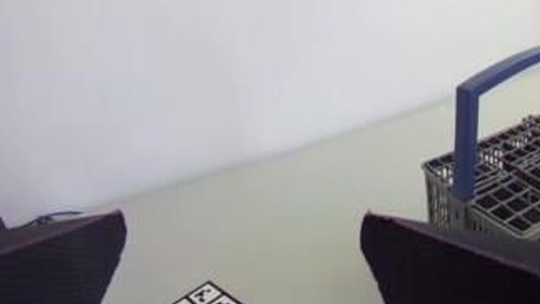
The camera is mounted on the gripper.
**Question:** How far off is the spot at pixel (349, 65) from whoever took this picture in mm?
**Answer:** 758

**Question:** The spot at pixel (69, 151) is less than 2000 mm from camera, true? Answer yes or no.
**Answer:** Yes.

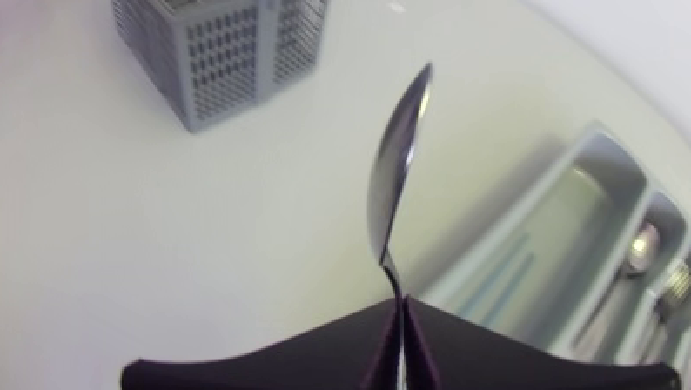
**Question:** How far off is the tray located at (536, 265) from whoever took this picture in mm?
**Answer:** 298

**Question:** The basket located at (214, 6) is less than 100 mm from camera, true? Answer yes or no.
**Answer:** No.

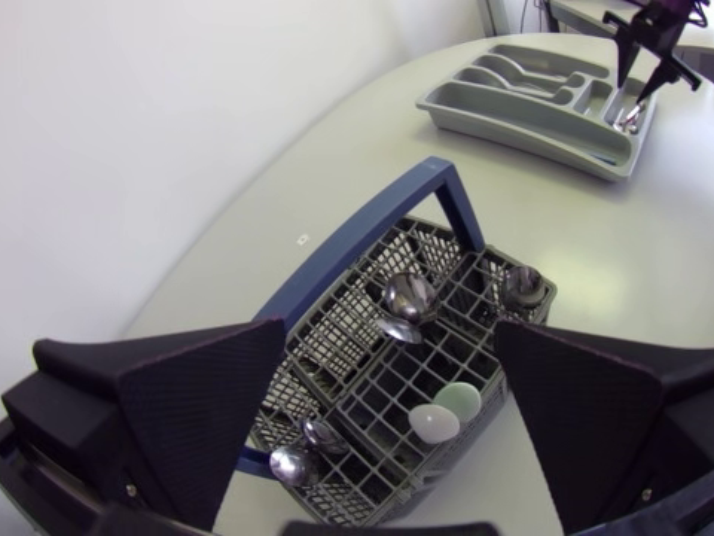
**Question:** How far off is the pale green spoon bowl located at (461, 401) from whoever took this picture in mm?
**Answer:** 151

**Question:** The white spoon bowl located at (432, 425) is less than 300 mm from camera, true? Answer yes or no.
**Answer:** Yes.

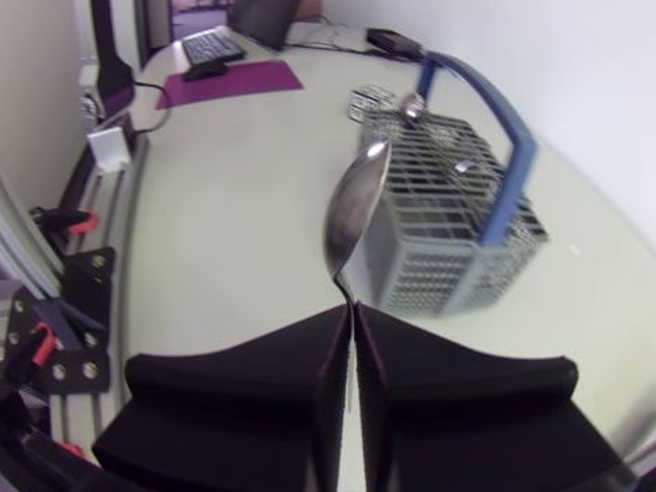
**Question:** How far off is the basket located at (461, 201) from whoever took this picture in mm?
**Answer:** 259

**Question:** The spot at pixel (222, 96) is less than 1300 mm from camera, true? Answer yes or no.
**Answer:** Yes.

